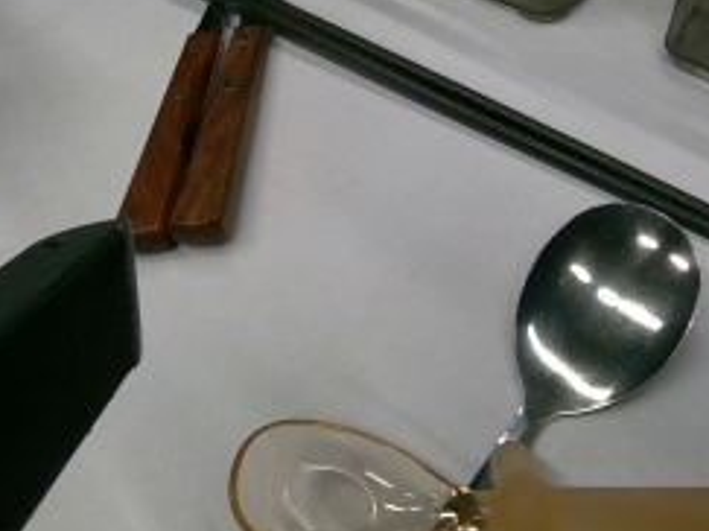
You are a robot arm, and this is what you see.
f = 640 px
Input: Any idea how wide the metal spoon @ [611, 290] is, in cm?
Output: 4 centimetres
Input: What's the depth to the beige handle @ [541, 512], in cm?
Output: 12 centimetres
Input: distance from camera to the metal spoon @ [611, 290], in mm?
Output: 142 millimetres
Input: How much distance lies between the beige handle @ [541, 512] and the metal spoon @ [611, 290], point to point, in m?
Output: 0.05 metres
